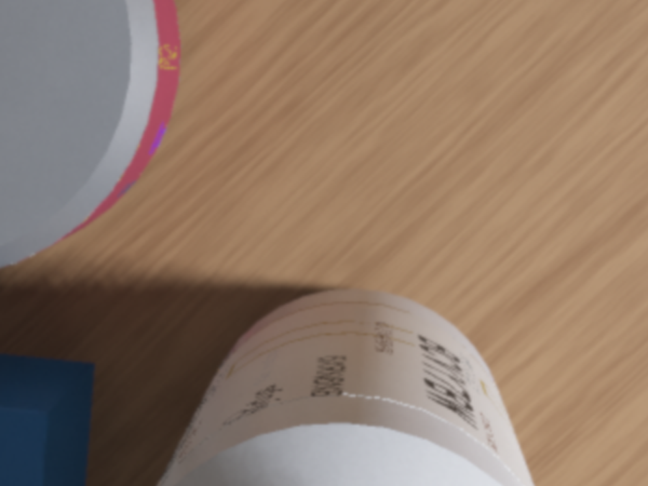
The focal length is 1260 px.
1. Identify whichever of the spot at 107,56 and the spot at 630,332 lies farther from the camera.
spot at 630,332
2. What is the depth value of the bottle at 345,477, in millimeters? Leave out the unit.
159
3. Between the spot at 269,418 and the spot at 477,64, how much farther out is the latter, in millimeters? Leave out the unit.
82
